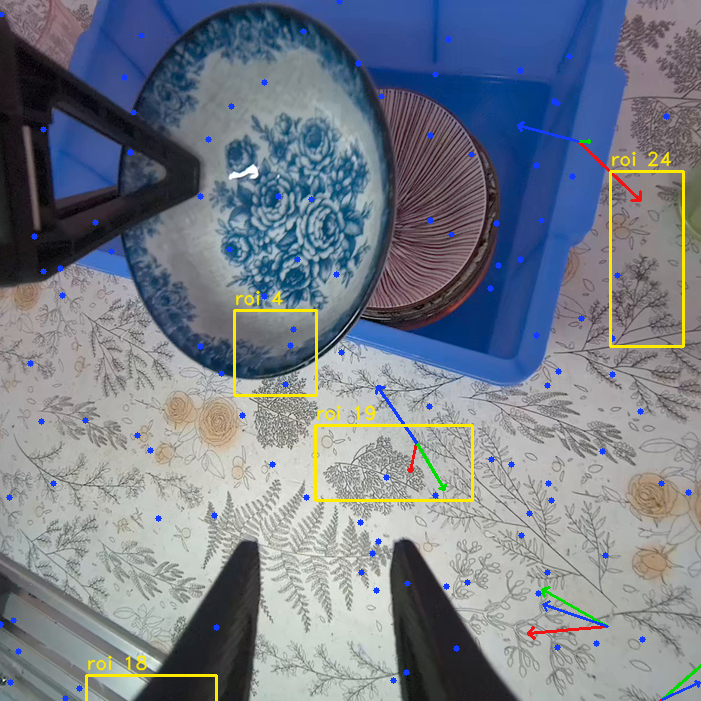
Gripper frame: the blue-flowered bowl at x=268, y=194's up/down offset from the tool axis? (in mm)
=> 63 mm up.
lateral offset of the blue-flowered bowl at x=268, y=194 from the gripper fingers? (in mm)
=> About 24 mm left, I think.
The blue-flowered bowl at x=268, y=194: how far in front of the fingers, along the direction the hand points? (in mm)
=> 130 mm more.
